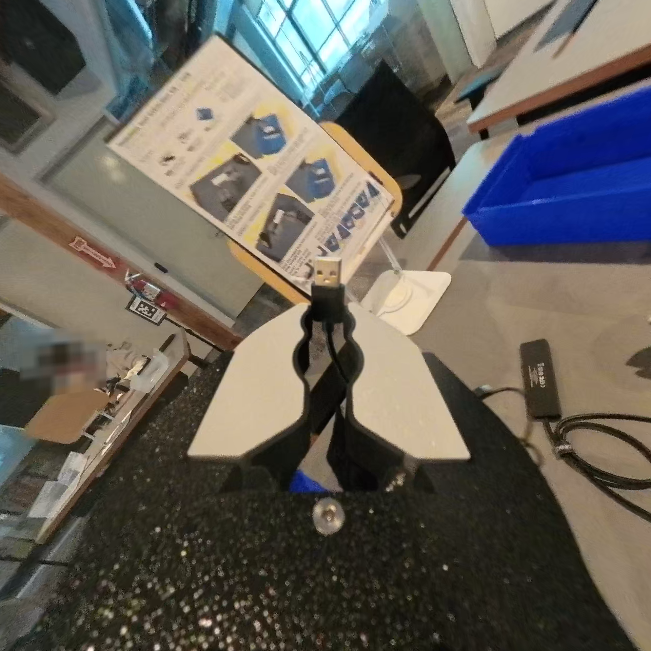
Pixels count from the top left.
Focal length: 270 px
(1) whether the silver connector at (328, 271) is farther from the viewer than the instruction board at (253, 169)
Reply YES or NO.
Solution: NO
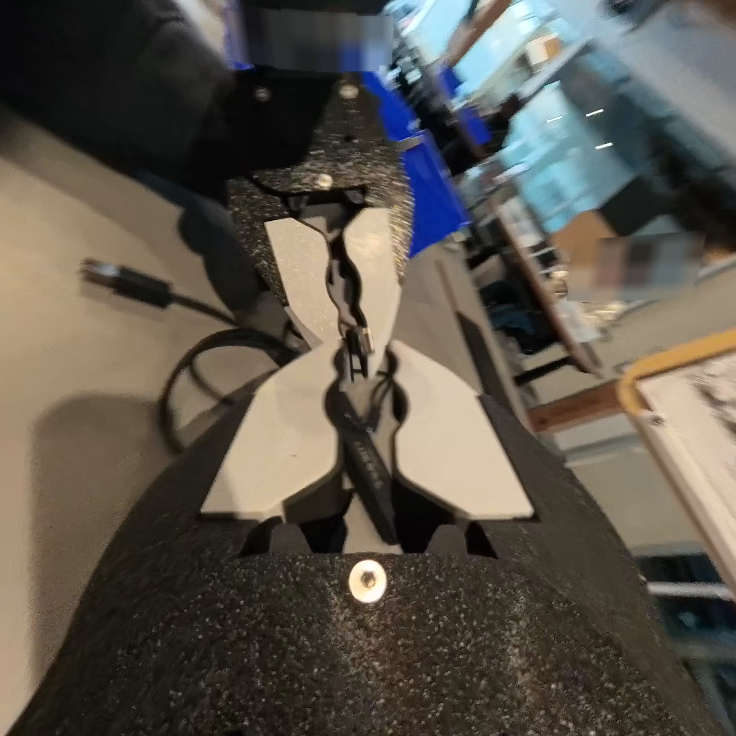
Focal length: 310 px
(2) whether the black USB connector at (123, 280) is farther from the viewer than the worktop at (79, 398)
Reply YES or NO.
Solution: YES
